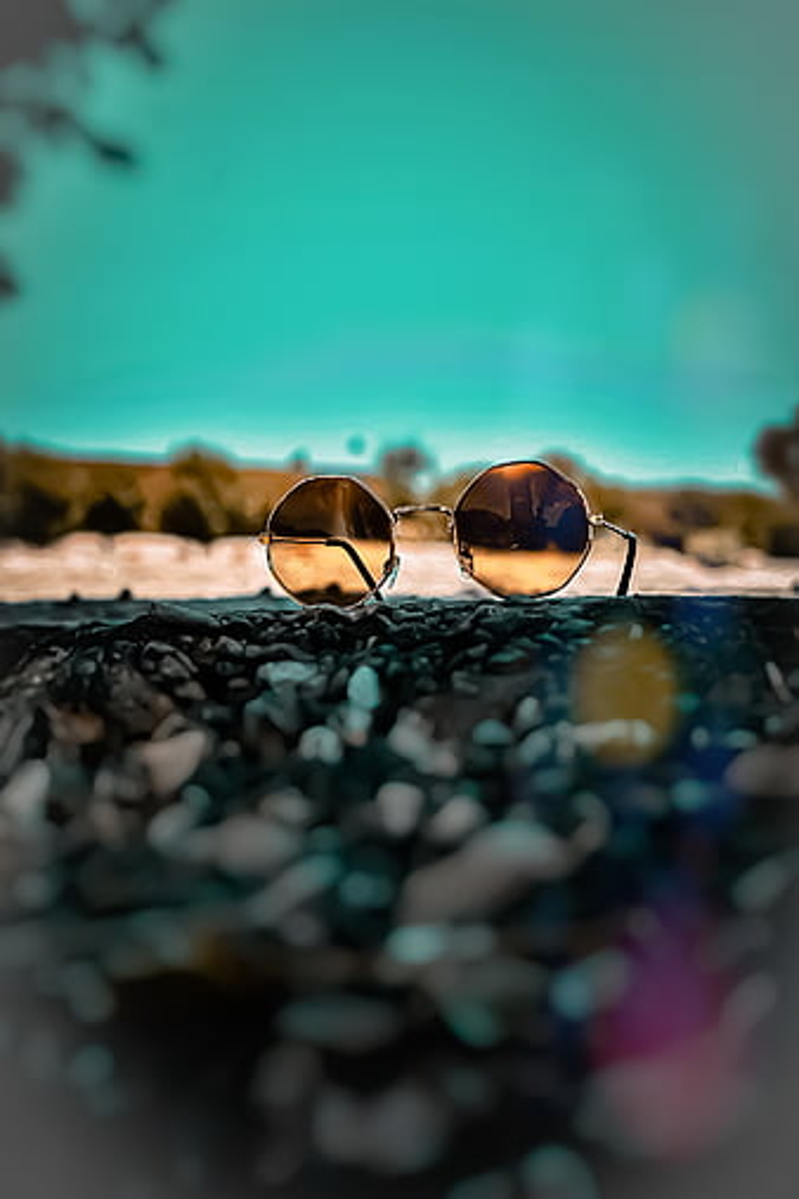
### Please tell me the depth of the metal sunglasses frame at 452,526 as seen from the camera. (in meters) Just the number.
0.430

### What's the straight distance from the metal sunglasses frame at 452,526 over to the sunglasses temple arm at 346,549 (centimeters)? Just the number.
4.2

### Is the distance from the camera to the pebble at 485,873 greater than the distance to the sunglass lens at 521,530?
no

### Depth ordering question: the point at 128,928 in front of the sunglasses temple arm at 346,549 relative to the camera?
yes

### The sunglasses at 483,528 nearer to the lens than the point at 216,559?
yes

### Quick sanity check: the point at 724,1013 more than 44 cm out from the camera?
no

